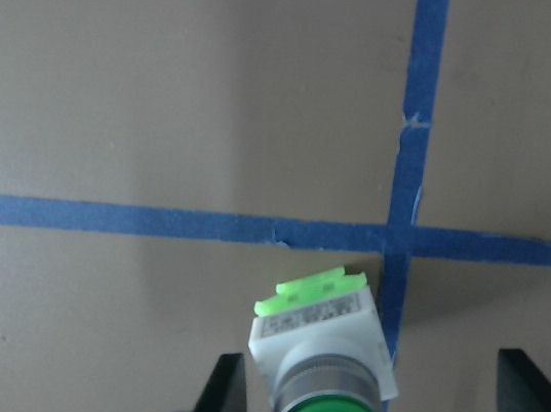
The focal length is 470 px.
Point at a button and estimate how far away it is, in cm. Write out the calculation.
Position in the image: (321, 352)
Edge pixels: (266, 379), (387, 347)
Size in pixels = √((387 − 266)² + (379 − 347)²) = 125 px
Physical size ≈ 3.5 cm
Depth = focal length × physical size ÷ size in pixels = 470 × 3.5 ÷ 125 = 13.2 cm
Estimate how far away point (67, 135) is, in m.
0.146
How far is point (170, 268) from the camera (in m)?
0.158
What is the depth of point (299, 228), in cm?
15.8
